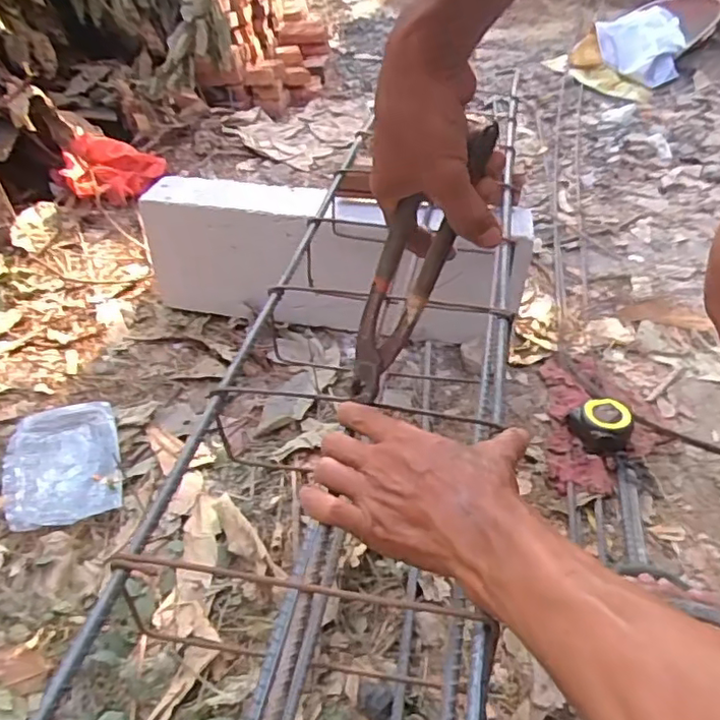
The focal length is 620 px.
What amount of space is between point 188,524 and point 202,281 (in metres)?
0.405

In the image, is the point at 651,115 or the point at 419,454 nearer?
the point at 419,454

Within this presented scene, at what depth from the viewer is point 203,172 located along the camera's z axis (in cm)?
135.4

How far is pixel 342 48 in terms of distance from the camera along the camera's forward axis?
2.230 meters

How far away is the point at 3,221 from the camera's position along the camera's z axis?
1.106 metres

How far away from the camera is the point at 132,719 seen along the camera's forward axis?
0.541 metres

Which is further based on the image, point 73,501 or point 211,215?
point 211,215

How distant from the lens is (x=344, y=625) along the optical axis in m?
0.621

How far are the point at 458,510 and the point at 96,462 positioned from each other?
1.840 feet

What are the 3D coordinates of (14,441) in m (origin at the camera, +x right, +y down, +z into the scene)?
(-0.437, 0.104, 0.780)

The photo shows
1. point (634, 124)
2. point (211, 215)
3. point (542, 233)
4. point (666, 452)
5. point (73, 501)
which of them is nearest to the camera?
point (73, 501)

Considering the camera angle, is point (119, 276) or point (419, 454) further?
point (119, 276)

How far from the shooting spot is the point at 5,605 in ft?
2.086

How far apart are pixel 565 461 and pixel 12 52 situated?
4.087ft

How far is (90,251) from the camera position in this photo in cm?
114.2

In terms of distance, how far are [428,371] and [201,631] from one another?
0.488 meters

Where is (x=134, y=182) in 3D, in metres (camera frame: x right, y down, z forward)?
(-0.457, -0.360, 1.249)

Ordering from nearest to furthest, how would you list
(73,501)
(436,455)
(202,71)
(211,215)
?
(436,455), (73,501), (211,215), (202,71)

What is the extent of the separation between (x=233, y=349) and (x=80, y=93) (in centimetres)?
78.3

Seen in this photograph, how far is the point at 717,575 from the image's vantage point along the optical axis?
0.672 metres

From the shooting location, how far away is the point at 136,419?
2.724 ft

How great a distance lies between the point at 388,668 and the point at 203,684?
174mm

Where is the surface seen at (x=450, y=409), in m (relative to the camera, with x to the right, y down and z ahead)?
(0.125, 0.068, 0.855)
